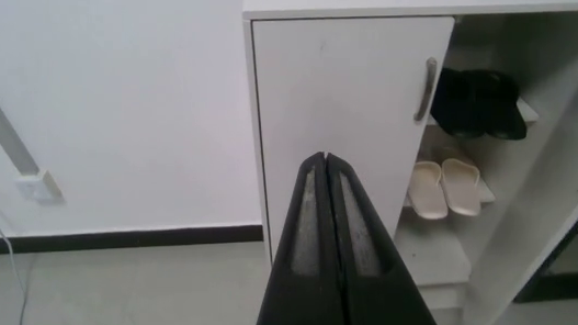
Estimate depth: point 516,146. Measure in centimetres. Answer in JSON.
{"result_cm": 60}
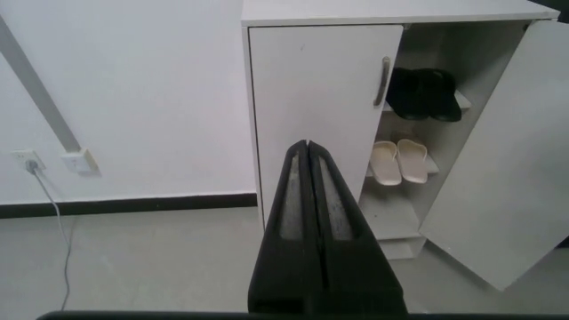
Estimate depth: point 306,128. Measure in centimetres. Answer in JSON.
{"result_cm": 50}
